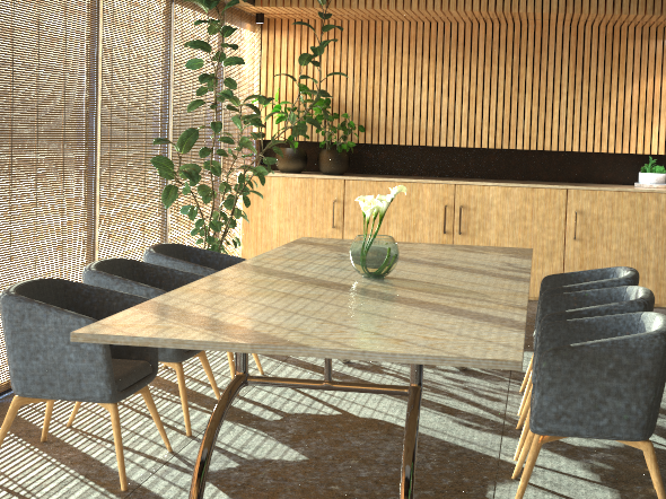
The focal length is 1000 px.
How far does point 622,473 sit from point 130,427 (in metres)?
2.83

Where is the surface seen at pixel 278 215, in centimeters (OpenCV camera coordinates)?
(-61, -39, 1136)

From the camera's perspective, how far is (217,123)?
29.2 feet

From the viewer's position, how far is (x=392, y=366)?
25.2ft

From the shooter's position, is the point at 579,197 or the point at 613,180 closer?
the point at 579,197

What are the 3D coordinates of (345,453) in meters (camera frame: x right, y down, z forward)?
(0.08, 1.12, 5.63)

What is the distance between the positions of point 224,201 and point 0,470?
14.9 ft

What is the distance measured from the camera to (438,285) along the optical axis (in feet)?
18.5

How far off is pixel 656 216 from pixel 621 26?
222 cm

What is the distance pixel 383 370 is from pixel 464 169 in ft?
15.3

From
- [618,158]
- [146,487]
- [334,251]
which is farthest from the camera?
[618,158]

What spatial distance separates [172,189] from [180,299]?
13.4ft

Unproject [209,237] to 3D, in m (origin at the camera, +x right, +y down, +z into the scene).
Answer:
(-1.14, -0.11, 9.41)

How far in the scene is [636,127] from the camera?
36.1 feet

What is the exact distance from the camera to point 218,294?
17.0 ft

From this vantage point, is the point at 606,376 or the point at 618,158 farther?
the point at 618,158

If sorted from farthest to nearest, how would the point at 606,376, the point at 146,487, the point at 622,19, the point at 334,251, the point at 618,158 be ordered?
the point at 618,158 > the point at 622,19 > the point at 334,251 > the point at 146,487 > the point at 606,376

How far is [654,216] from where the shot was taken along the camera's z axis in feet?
34.4

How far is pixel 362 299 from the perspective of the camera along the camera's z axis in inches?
201

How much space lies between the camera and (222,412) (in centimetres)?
456

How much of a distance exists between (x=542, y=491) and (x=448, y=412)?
144 centimetres

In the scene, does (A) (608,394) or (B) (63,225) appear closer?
(A) (608,394)

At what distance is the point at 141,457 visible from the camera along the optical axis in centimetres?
552
